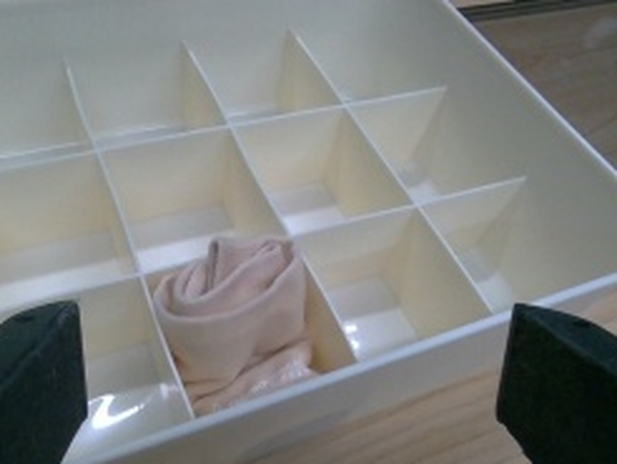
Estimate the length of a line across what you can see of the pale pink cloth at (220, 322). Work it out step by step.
True span ≈ 4.9 cm
Edge pixels: (169, 342), (305, 292)
Span in pixels = √((305 - 169)² + (342 - 292)²) = 145 px
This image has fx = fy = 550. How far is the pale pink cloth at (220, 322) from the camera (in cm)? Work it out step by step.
Distance from the camera = focal length × true span / span in pixels = 550 × 4.9 / 145 = 18.6 cm
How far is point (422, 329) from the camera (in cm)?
23.7
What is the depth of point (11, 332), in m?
0.084
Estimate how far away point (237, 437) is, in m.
0.159
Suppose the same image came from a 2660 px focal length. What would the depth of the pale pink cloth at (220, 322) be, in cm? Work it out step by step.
Distance from the camera = focal length × true span / span in pixels = 2660 × 4.9 / 145 = 89.9 cm
